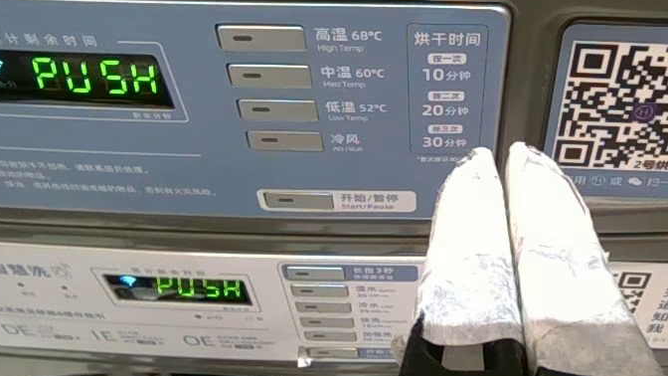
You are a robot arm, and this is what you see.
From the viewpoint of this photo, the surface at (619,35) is 0.20 m away.
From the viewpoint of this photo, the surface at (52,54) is 0.23 m away.
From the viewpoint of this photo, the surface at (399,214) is 0.27 m away.
